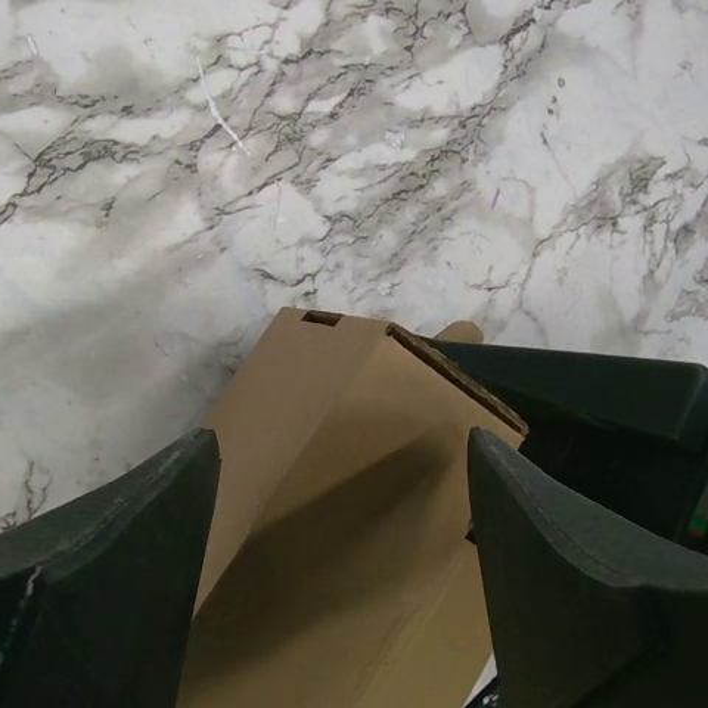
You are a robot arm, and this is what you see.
Would you say the cardboard at column 341, row 618 is less than 70 mm from the gripper's fingertips? Return a boolean.
True
